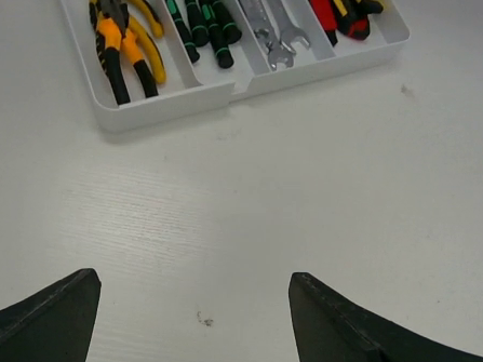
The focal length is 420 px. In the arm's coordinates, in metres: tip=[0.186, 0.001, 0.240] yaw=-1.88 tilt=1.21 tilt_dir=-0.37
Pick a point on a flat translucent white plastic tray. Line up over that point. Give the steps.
Flat translucent white plastic tray: pixel (182, 106)
Where the gripper would land: (161, 333)
Error right in the image: about 0.009 m
Error up in the image: about 0.214 m
Image right, in the arm's axes = (cos(yaw), sin(yaw)) = (cos(-1.88), sin(-1.88)) = (-0.304, -0.953)
Image up, in the arm's axes = (-sin(yaw), cos(yaw)) = (0.953, -0.304)
Move = error right * image right + error up * image up = 0.009 * (-0.304, -0.953) + 0.214 * (0.953, -0.304) = (0.201, -0.074) m
Target = tip + move = (0.186, 0.001) + (0.201, -0.074) = (0.387, -0.073) m
Length of the move = sqrt(0.201^2 + (-0.074)^2) = 0.214 m
Lined up before moving (within 0.02 m)? 0.214 >= 0.02, so no
